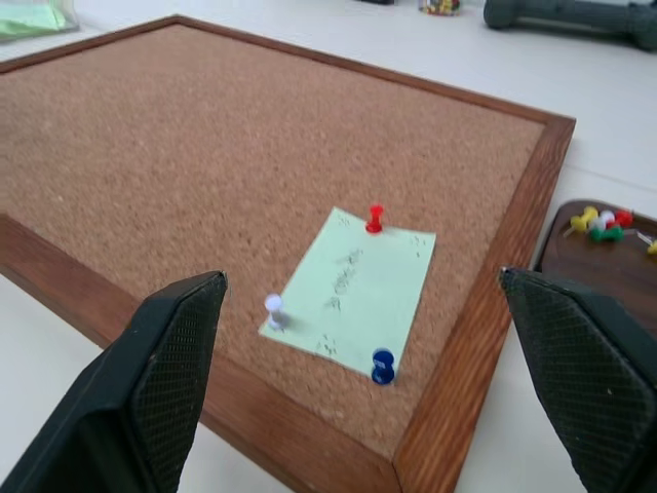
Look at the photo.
Looking at the green note @ (351, 285), how wide is it in mm? Roughly is fine. Return JSON.
=> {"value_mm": 51}
If I'm looking through this camera, how far away is the green note @ (351, 285) in mm? Roughly is fine. Return JSON.
=> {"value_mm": 163}
